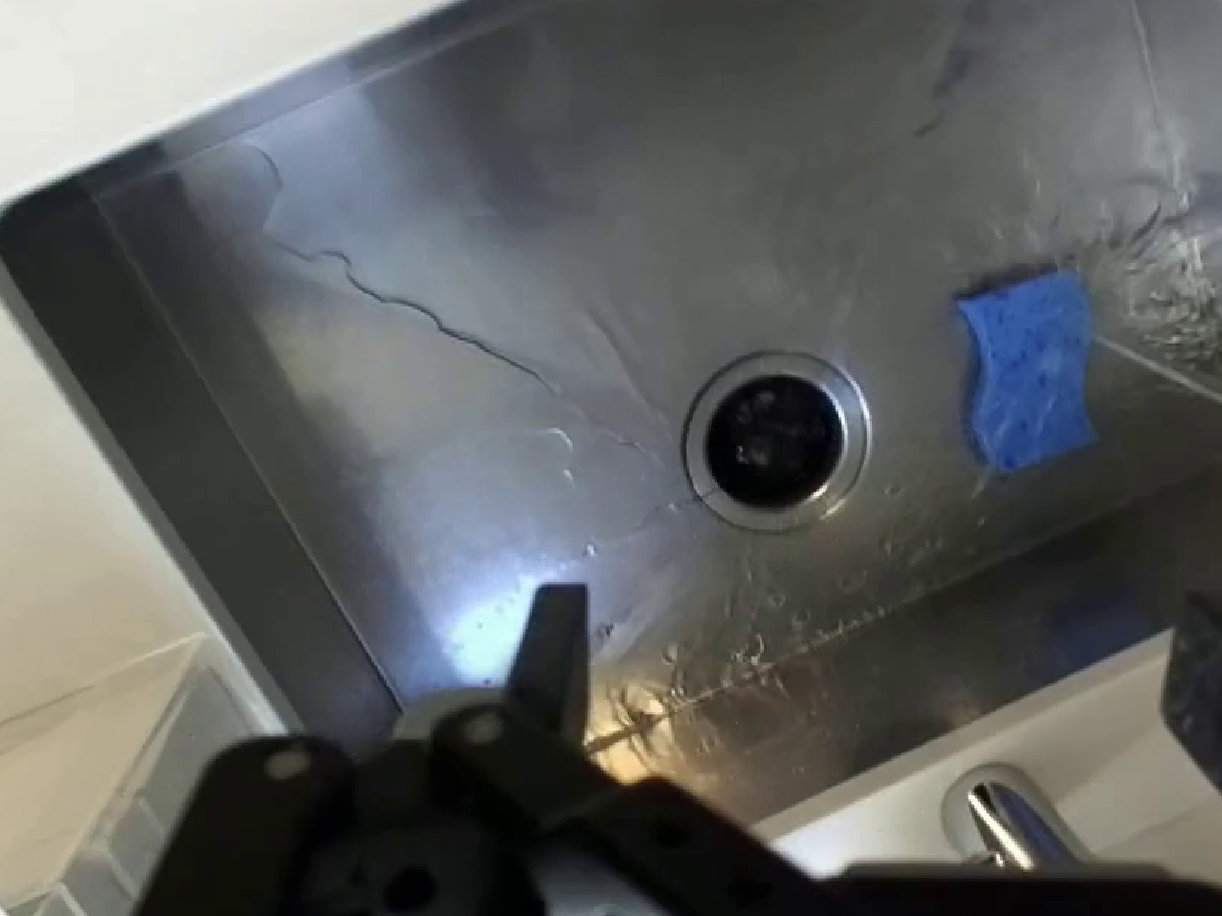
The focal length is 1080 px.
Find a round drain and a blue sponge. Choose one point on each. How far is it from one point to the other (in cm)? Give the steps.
Round drain: at (779, 417), depth ≈ 66.6 cm
Blue sponge: at (1029, 316), depth ≈ 64.4 cm
Offset in the image plane ≈ 15.7 cm
Depth offset = 66.6 − 64.4 = 2.2 cm
Total distance = √(offset in the image plane² + depth offset²) = √(15.7² + 2.2²) = 15.9 cm
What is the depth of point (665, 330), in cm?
63.6
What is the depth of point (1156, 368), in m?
0.684
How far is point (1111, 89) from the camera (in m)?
0.624
